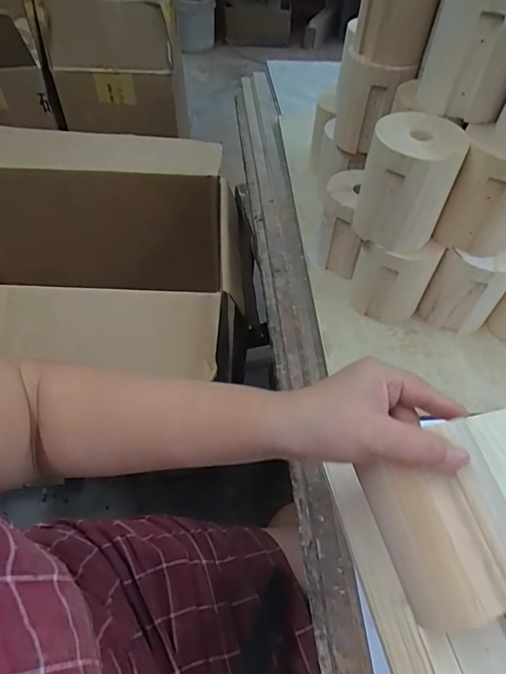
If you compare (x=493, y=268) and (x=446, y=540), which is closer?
(x=446, y=540)

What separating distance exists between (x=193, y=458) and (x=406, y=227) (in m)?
0.28

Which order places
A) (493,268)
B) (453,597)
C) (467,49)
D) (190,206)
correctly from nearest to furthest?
1. (453,597)
2. (467,49)
3. (493,268)
4. (190,206)

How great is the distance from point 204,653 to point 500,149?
1.616 feet

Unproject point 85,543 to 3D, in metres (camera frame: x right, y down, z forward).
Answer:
(-0.151, 0.186, 0.409)

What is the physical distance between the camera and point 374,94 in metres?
0.46

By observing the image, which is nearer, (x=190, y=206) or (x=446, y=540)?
(x=446, y=540)

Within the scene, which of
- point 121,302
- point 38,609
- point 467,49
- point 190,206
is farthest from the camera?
point 190,206

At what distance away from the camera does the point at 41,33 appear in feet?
3.50

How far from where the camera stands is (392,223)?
399mm

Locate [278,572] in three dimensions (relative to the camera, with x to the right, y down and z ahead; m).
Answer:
(0.027, 0.244, 0.465)

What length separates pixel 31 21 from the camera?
1.01 m

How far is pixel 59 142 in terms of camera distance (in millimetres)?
805

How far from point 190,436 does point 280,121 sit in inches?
24.95

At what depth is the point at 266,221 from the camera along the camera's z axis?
63.2 centimetres

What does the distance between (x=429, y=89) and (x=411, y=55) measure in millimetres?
73

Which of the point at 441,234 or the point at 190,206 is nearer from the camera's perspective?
the point at 441,234

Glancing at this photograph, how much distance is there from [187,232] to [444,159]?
566 millimetres

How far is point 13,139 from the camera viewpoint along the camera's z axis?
77.3cm

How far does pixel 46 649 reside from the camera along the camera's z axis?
18.8 centimetres

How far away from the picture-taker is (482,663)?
27.5cm

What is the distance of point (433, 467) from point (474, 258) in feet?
0.83

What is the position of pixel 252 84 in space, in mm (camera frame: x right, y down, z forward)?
(-1, -502, 859)
